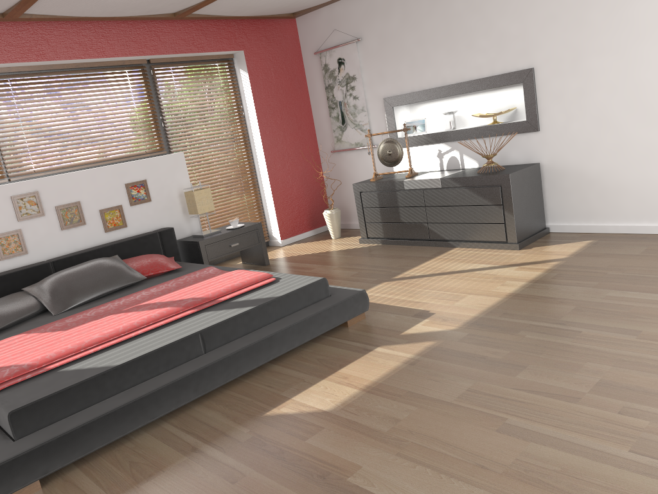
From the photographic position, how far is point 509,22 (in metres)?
4.65

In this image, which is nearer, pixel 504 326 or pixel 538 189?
pixel 504 326

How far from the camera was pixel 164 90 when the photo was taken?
557 cm

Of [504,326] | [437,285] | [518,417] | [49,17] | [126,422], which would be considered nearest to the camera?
[518,417]

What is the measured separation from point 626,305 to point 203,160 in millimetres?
4157

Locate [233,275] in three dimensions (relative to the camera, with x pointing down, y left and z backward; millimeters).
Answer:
(190, 633, -3783)

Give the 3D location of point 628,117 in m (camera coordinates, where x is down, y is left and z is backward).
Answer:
(-0.96, -2.21, -4.21)

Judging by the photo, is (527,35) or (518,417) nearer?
(518,417)

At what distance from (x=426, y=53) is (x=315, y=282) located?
287cm

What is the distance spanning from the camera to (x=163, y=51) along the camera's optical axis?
5292 mm

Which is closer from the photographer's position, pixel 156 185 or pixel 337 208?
pixel 156 185

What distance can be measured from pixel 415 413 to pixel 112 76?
14.0 ft

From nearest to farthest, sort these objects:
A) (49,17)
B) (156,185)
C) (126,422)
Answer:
(126,422), (49,17), (156,185)

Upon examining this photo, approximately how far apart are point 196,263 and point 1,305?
5.60 feet

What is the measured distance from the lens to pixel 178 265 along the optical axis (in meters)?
4.51

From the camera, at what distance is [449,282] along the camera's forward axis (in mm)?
4017

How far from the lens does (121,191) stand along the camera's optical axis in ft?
16.3

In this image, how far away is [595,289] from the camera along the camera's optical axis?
3.39 metres

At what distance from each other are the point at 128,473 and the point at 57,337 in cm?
111

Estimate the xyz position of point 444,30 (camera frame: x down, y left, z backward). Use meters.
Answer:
(-1.93, -1.03, -5.09)

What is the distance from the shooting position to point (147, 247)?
4.95 meters

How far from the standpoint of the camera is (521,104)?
16.5 feet

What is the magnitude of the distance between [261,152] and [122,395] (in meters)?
3.92
